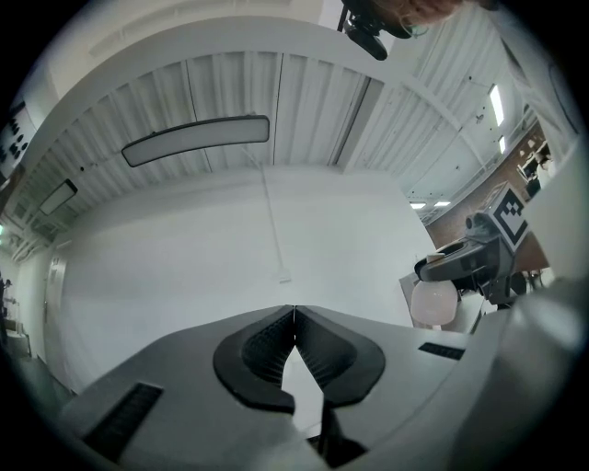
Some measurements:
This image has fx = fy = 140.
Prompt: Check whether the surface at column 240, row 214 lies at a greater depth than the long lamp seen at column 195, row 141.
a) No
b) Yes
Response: b

